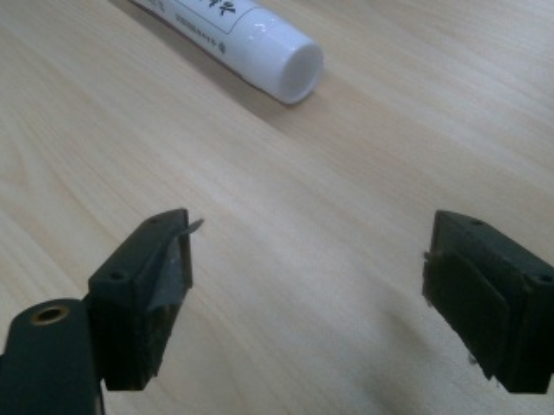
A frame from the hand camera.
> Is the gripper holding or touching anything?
No, its jaws are open and nothing is between them.
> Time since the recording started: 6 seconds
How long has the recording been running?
The recording has been running for 6 seconds.
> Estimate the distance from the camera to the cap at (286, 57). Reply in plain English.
Depth: 0.148 metres.
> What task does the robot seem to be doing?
Reaching for a white tube
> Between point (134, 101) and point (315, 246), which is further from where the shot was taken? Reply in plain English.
My answer is point (134, 101).
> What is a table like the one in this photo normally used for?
Putting things on or working at
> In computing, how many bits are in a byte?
Eight bits
